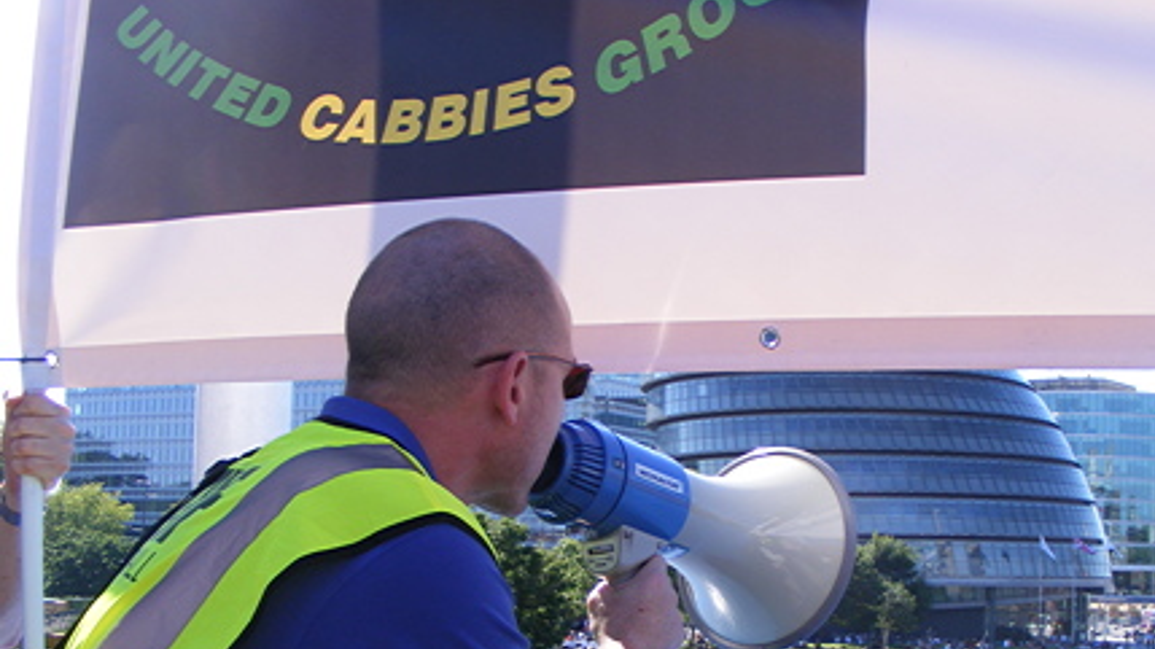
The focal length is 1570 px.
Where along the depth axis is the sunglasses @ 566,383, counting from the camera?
The depth of the sunglasses @ 566,383 is 172 centimetres.
